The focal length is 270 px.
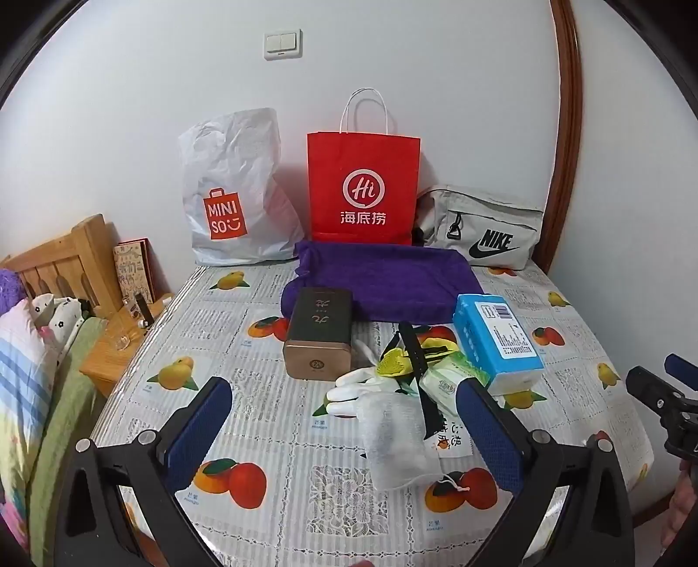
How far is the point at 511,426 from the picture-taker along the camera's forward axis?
2.68 inches

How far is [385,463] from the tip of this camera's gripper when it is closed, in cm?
17.4

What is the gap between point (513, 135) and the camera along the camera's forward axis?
0.521 meters

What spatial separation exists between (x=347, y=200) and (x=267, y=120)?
23.7 cm

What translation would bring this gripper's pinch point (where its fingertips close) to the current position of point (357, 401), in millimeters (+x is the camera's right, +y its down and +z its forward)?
(15, 75, 153)

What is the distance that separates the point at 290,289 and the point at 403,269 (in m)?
0.259

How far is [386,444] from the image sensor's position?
254 millimetres

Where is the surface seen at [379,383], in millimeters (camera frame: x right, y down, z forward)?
(42, 95, 309)

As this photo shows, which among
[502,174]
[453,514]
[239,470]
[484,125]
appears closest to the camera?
[453,514]

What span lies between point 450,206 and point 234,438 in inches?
23.52

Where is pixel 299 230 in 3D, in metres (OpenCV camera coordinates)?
(-0.102, -0.162, 0.577)

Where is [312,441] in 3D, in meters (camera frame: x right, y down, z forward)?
(-0.035, 0.152, 0.266)

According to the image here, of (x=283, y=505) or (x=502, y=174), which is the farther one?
(x=502, y=174)

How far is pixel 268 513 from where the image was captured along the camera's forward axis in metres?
0.196

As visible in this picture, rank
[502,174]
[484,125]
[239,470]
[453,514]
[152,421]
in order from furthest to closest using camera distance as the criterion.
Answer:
[502,174] > [484,125] > [152,421] > [239,470] > [453,514]

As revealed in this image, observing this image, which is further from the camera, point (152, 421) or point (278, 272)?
point (278, 272)

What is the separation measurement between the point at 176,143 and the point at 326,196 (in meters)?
0.461

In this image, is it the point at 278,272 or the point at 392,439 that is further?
the point at 278,272

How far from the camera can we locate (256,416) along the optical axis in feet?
0.934

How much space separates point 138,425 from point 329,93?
28.70 inches

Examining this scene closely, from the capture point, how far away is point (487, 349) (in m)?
0.307

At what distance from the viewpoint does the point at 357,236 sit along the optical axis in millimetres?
580

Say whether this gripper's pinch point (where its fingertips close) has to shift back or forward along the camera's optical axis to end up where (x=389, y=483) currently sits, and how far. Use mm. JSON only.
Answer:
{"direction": "forward", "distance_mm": 90}

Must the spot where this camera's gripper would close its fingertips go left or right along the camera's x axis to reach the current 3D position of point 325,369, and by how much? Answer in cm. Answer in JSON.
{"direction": "left", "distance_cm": 2.4}

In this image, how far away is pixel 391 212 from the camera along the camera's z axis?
0.543 metres

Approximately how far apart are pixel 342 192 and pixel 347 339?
34.3cm

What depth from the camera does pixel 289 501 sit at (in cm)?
20.9
